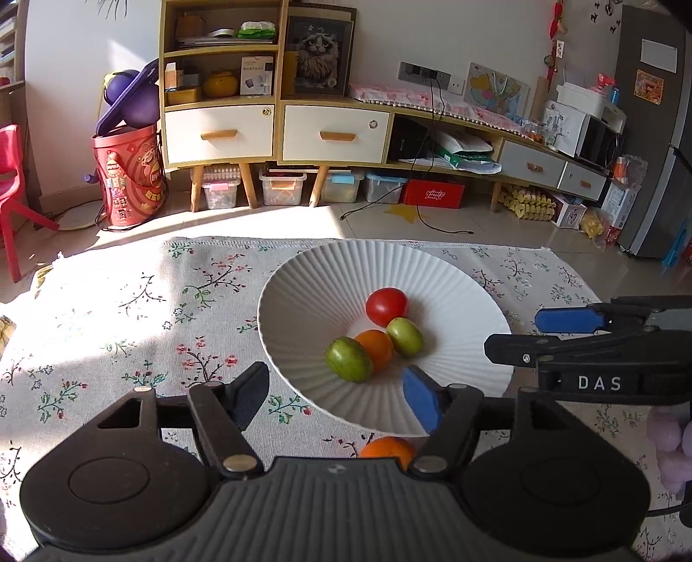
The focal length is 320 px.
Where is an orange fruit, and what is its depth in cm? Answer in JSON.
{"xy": [376, 348], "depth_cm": 23.6}
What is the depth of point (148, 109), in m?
0.804
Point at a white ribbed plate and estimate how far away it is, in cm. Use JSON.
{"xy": [466, 277], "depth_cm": 30.4}
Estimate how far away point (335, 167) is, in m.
1.147
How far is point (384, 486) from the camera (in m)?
0.054
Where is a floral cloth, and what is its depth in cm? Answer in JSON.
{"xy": [130, 311], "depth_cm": 26.4}
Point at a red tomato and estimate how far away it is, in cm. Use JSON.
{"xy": [386, 306], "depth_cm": 27.4}
